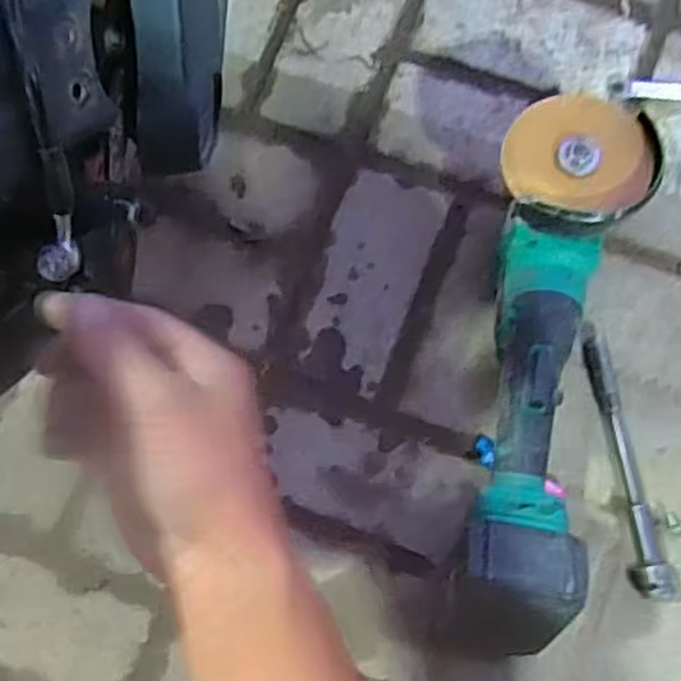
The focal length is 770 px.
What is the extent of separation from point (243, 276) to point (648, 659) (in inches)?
16.95

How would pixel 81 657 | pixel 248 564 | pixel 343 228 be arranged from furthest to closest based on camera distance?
pixel 343 228 > pixel 81 657 > pixel 248 564

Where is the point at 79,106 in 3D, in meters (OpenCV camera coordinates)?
(-0.108, -0.091, 0.323)

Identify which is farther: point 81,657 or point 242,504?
point 81,657

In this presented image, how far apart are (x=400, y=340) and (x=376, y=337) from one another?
0.063ft

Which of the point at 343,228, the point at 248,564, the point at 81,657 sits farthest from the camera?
the point at 343,228

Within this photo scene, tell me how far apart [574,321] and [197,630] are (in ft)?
1.260

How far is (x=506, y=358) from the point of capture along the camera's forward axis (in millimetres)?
576

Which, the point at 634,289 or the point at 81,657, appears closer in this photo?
the point at 81,657

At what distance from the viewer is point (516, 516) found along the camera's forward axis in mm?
495

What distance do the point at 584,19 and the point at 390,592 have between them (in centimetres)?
49.7

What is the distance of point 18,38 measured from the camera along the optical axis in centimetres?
28.2

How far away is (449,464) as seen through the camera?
0.594m

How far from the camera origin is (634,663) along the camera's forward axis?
0.567 meters

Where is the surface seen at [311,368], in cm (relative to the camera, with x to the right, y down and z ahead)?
(-2.7, 2.8, 61.8)

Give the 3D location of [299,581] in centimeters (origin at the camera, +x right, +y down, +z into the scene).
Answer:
(-1.6, 9.1, 27.5)

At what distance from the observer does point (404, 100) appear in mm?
694

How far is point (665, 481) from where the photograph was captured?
1.993 feet

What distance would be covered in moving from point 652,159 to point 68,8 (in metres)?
0.416

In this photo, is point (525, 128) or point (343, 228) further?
point (343, 228)

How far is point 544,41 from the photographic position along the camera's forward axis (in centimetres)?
71.2

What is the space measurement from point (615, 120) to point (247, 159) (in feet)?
0.905

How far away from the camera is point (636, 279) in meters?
0.660
